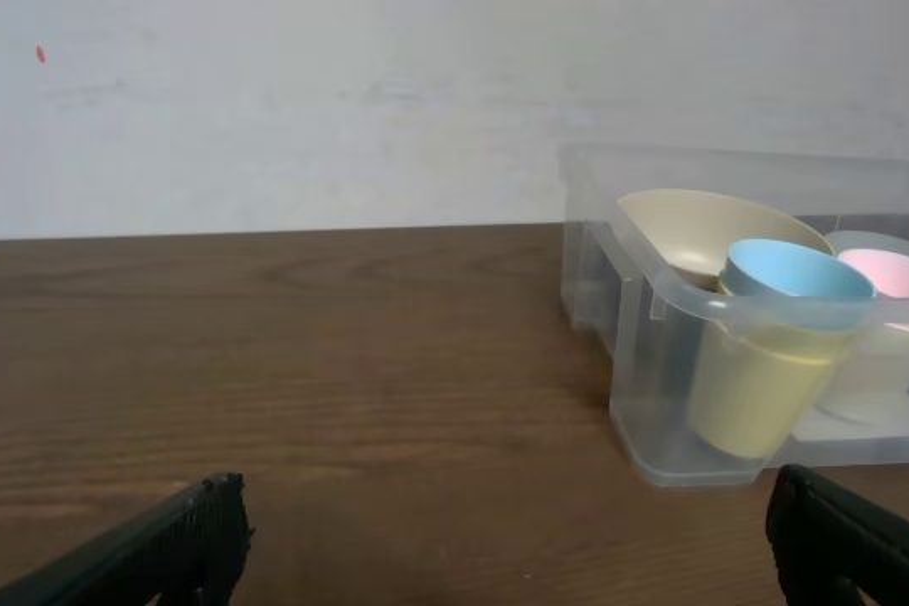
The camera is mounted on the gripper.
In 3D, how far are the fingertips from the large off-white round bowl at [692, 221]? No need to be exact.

0.43 meters

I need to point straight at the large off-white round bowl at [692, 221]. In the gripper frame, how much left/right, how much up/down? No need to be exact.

right: 0.17 meters; down: 0.07 meters

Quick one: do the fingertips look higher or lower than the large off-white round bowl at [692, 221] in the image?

lower

